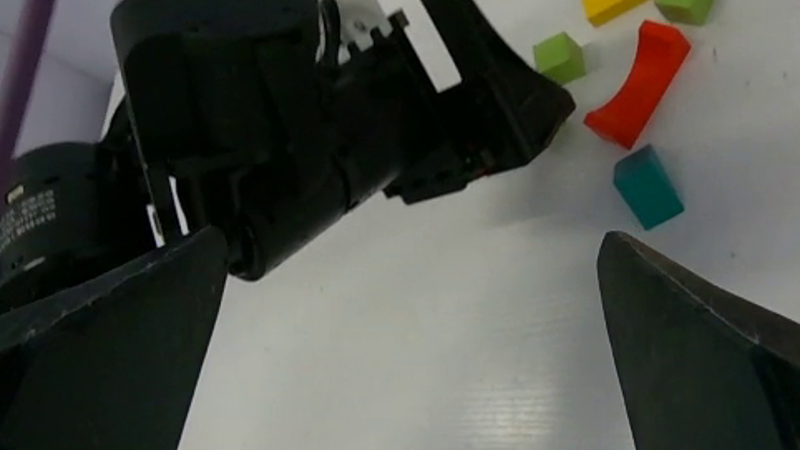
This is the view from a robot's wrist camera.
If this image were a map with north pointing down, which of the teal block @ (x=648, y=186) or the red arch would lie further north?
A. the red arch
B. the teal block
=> B
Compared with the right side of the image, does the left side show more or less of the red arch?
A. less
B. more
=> A
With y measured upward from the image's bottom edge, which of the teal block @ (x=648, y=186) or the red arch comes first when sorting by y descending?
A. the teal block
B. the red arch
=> B
